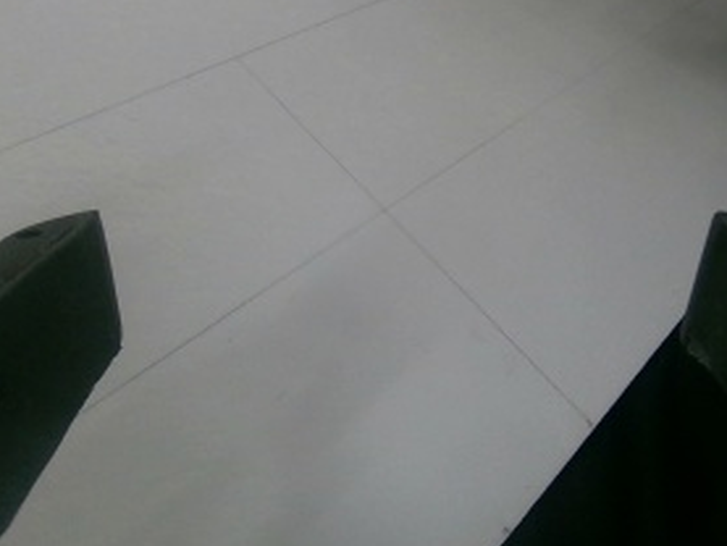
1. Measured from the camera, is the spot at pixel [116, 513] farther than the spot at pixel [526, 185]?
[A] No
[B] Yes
A
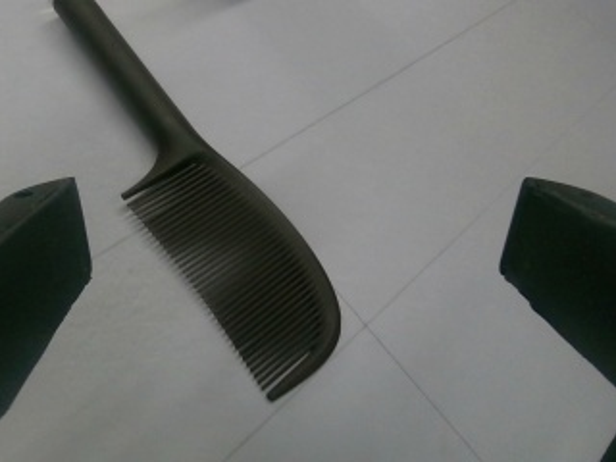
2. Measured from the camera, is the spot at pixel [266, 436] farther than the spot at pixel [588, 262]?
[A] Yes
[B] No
A
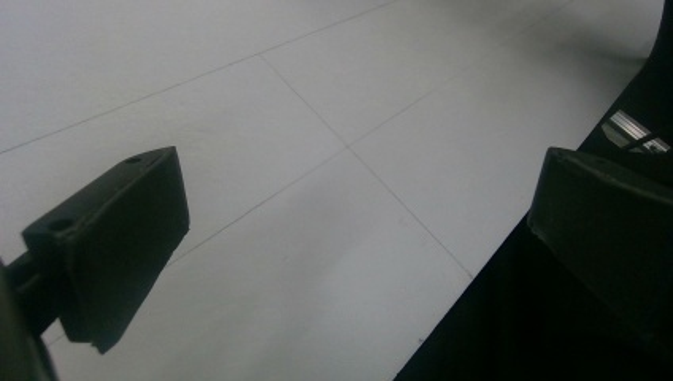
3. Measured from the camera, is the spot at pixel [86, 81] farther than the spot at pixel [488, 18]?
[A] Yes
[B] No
B
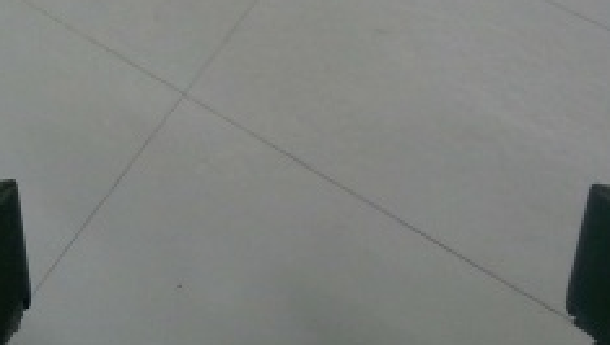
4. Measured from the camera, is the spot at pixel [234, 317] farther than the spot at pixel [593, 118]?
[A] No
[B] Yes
A
